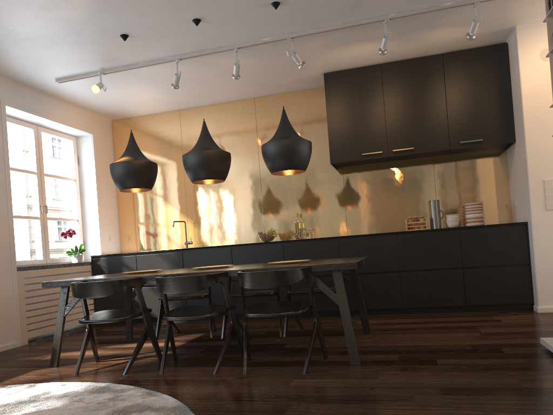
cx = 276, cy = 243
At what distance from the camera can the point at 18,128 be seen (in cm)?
2083

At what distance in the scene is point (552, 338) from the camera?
10.7 feet

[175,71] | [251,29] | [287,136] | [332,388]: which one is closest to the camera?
[332,388]

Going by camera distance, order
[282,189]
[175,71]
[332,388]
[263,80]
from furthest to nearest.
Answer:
[282,189]
[263,80]
[175,71]
[332,388]

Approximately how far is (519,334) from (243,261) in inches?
117

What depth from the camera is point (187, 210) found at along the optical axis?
6489 mm

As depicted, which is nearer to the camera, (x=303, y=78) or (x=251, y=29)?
(x=251, y=29)

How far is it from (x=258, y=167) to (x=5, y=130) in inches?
113

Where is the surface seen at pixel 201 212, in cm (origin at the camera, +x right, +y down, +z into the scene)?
(-102, -42, 644)

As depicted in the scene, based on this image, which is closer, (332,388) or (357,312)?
(332,388)

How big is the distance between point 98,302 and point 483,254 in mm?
4577

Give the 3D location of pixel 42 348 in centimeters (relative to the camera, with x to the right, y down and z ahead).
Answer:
(-229, 103, 469)

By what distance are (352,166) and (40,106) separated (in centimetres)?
371

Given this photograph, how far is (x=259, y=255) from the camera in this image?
5495 millimetres

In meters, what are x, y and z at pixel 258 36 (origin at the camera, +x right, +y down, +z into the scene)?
(-0.17, -1.93, 4.45)

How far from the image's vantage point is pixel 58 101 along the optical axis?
226 inches

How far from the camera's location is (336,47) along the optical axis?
190 inches

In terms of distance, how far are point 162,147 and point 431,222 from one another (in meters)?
3.68

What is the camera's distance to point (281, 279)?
3.02m

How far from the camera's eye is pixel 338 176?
5.95 metres

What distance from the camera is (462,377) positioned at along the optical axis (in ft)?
8.90

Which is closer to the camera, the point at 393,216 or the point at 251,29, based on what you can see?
the point at 251,29

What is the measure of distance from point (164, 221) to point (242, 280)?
375 cm
